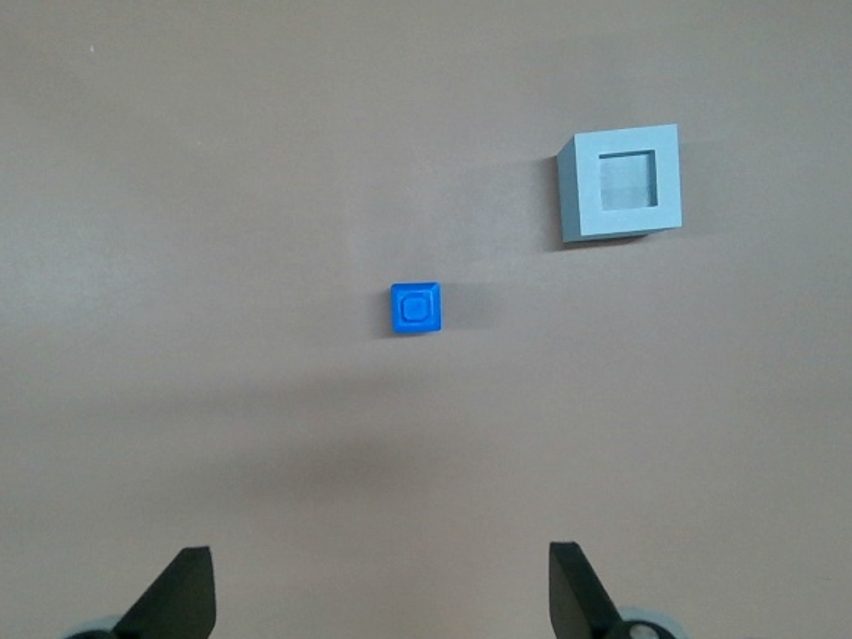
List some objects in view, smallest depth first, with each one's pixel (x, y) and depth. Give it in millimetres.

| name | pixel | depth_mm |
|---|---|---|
| light blue box | [623, 182] | 515 |
| small blue cube | [416, 307] | 526 |

